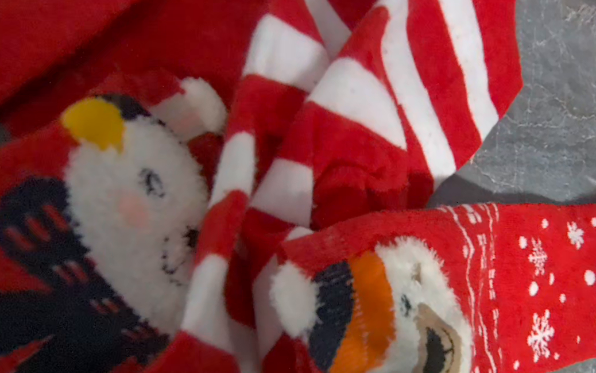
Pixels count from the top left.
[request] How far does the camera sit from point [115, 223]?
[reply] 0.089 m
[request] Pick the nearer of point [396, 3] and point [525, 256].
[reply] point [396, 3]
[request] How far away does point [318, 104] sit from the point where this was shot?
[reply] 0.110 m
